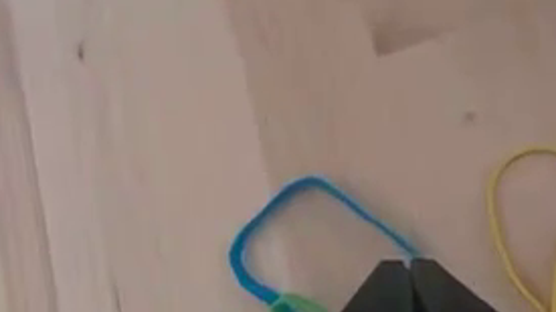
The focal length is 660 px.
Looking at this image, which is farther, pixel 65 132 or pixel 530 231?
pixel 65 132

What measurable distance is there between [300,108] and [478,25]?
0.205 ft

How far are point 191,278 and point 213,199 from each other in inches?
1.09

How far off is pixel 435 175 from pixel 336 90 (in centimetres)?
4.4

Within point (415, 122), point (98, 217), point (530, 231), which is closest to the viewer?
point (530, 231)

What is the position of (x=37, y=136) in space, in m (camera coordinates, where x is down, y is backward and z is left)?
(-0.007, -0.263, 0.092)

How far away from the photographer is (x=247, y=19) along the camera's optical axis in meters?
0.234

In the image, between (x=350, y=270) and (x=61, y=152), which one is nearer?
(x=350, y=270)

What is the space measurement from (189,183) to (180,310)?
1.71 inches

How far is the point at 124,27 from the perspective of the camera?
255 mm

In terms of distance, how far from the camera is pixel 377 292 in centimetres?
8.9

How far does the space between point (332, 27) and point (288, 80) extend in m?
0.023

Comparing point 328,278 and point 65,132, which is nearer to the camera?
point 328,278

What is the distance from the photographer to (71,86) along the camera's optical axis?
0.855 ft

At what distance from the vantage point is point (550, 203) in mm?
181

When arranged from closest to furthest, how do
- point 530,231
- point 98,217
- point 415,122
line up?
point 530,231 < point 415,122 < point 98,217

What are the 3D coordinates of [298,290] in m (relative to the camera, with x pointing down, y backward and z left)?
(0.043, -0.208, -0.007)

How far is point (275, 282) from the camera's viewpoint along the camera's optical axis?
21.1 centimetres

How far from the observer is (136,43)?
9.91 inches

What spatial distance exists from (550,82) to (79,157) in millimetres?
168

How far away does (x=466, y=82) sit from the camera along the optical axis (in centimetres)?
19.8

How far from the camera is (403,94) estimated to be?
205mm

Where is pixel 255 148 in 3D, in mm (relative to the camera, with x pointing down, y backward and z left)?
(-2, -223, 7)
